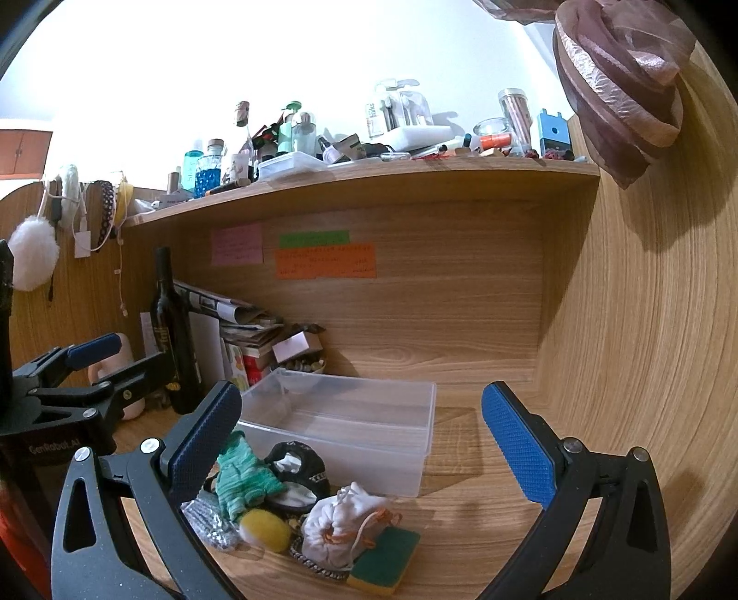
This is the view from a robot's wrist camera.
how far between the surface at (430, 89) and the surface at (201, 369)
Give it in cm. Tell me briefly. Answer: ~72.4 cm
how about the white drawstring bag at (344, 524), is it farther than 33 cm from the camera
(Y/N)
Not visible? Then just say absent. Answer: N
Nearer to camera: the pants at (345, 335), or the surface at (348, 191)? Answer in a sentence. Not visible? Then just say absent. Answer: absent
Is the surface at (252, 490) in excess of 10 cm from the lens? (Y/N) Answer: Y
